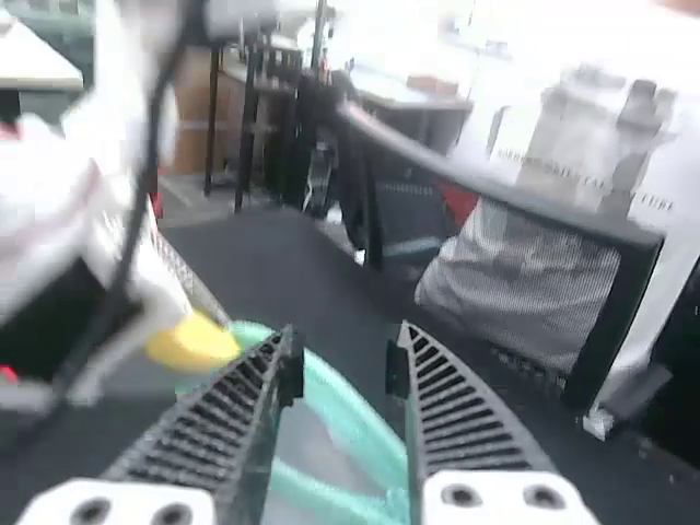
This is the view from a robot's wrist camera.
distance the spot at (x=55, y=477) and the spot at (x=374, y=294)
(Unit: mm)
395 millimeters
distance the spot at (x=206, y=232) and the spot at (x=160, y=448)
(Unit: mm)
657 millimeters
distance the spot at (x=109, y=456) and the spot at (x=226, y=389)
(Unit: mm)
341 millimeters
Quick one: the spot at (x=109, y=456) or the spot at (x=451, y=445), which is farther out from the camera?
The spot at (x=109, y=456) is farther.
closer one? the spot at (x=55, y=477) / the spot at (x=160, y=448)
The spot at (x=160, y=448), by the look of it.
